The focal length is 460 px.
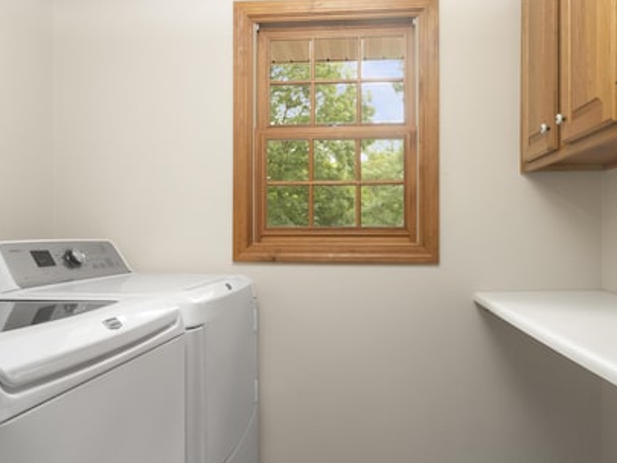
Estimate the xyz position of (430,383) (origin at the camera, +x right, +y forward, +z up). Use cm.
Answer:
(52, 192, -65)

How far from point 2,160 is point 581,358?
82.8 inches

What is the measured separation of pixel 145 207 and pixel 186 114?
0.46 m

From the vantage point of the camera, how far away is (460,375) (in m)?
1.90

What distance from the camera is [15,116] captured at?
1.97 metres

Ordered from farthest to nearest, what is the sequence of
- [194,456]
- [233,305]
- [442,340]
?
[442,340], [233,305], [194,456]

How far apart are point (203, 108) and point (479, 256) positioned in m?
1.37

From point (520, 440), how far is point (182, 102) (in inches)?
81.5

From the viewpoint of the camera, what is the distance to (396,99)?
6.86 ft

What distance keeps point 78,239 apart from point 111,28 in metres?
0.97

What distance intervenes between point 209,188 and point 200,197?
0.19ft

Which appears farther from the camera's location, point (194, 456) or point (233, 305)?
point (233, 305)

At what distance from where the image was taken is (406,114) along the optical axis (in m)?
2.06

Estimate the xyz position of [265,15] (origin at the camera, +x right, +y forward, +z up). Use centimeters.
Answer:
(-18, 205, 94)

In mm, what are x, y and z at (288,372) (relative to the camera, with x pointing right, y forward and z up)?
(-83, 2001, -618)

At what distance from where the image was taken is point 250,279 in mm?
1986

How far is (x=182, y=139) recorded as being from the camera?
210 centimetres

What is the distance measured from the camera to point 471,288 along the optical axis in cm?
191

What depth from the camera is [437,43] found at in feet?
6.36

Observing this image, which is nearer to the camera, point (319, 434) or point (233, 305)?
point (233, 305)

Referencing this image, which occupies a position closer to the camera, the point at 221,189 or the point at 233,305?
the point at 233,305

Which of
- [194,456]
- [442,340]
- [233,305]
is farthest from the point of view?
[442,340]

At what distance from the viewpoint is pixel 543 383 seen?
1.86 meters
